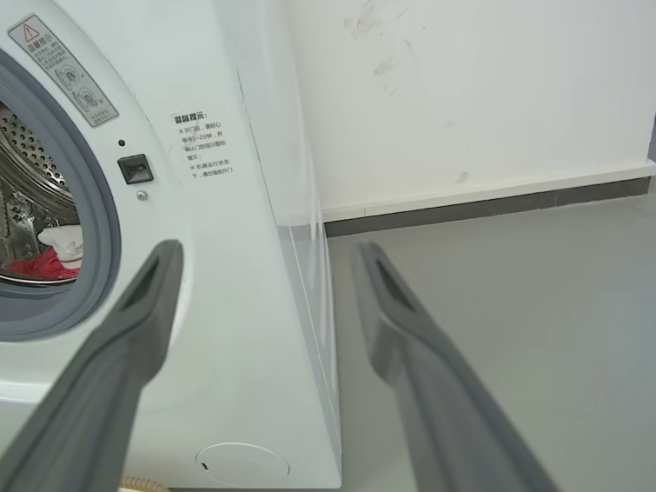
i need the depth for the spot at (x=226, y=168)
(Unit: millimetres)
The camera is 293mm from the spot at (x=226, y=168).
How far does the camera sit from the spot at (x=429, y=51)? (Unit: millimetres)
That's 813mm.
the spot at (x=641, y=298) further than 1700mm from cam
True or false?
False.
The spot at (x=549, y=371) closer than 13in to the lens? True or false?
False.
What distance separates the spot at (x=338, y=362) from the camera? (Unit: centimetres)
Approximately 75.2cm.
